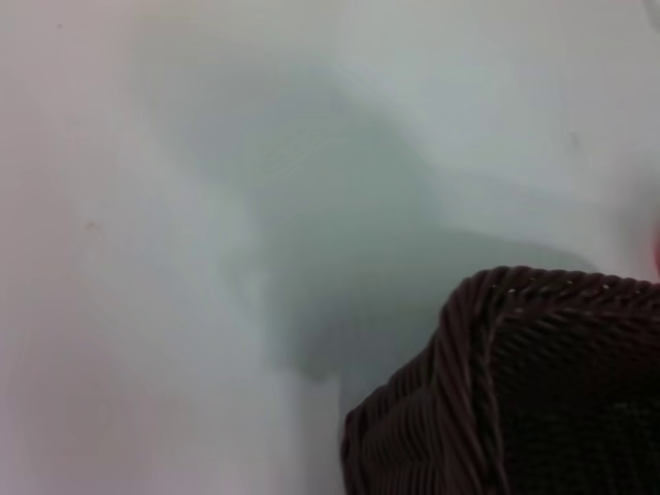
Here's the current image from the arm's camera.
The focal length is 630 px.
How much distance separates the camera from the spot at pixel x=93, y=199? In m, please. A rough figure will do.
0.26m
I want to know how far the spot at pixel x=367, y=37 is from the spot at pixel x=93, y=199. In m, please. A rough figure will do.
0.20m
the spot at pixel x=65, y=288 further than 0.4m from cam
no
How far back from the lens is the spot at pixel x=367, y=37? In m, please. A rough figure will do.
0.37m
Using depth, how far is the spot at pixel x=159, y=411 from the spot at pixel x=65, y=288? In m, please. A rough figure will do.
0.06m
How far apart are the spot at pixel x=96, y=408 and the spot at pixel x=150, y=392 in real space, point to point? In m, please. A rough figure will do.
0.02m
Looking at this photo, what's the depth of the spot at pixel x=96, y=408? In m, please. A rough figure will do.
0.23m
